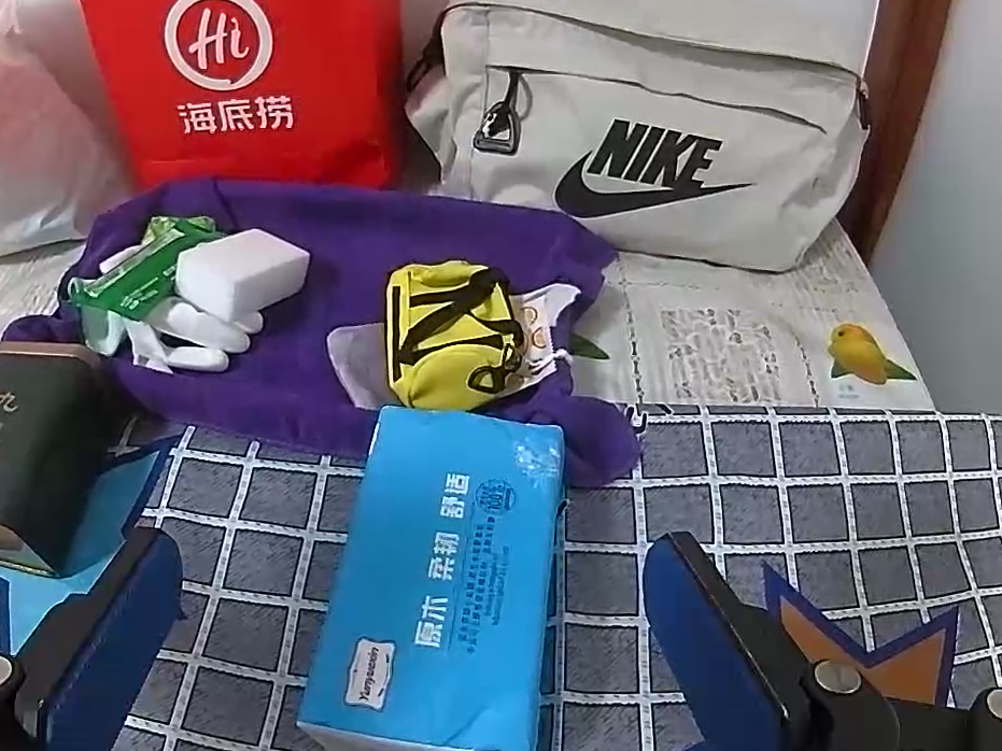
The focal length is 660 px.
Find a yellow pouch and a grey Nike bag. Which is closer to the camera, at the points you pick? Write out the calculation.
Yellow pouch: pixel (455, 338), depth ≈ 37.3 cm
Grey Nike bag: pixel (695, 124), depth ≈ 41.7 cm
Compare the depths: 37.3 < 41.7
Closer to the camera: yellow pouch
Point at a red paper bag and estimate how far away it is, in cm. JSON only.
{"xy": [240, 2], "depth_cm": 40.7}
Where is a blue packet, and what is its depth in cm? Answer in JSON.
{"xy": [426, 668], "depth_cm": 22.5}
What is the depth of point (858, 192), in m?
0.592
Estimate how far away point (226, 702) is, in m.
0.269
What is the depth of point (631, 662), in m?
0.273
